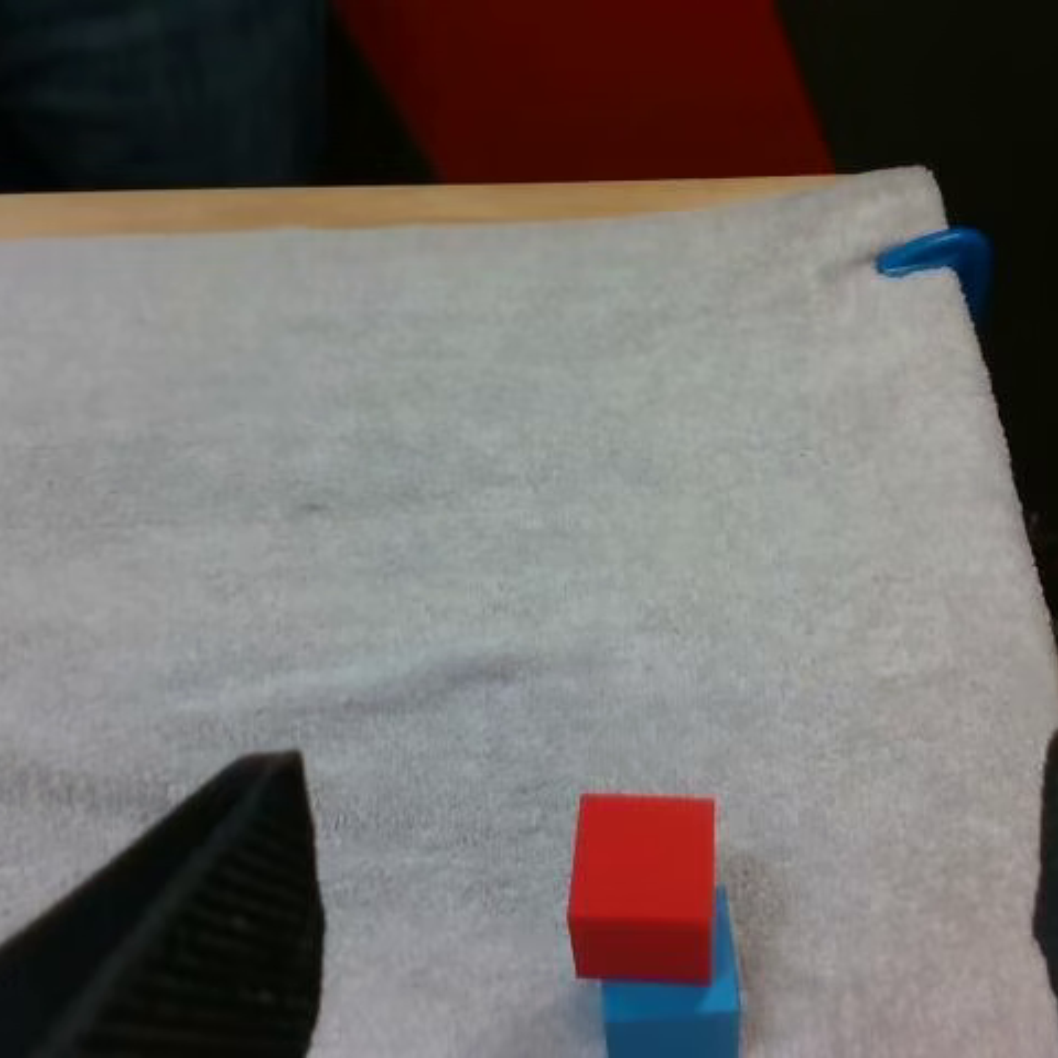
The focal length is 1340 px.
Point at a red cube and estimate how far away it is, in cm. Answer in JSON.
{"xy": [644, 849], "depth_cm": 35.7}
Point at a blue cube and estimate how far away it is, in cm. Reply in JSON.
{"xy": [649, 1019], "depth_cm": 36.6}
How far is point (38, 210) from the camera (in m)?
0.697
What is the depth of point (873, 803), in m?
0.448
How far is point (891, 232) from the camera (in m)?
0.649
